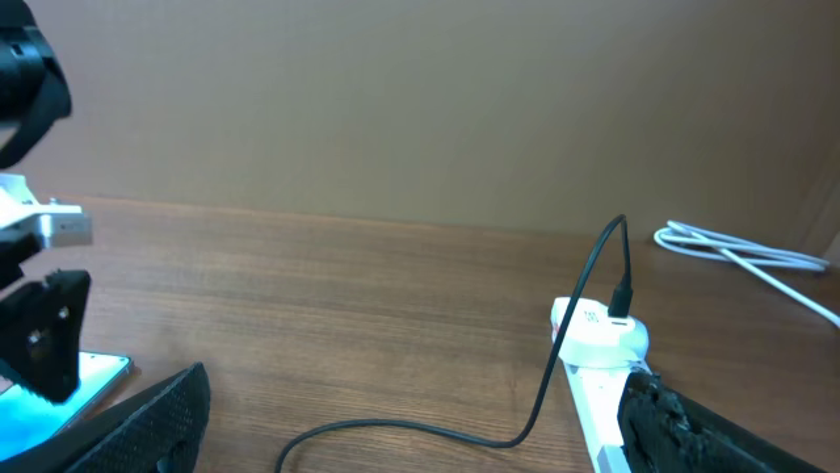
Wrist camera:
[request] From the jaws, how far left or right is the phone?
[A] 26cm to the right [B] 26cm to the left
[reply] B
[request] Compute the up-down displacement of the phone from the gripper's pointing axis in the tool frame.
[A] 16cm down [B] 16cm up
[reply] A
[request] The phone: still ahead of the fingertips after they advance 6.3cm in the direction they face?
[A] Yes [B] No
[reply] A
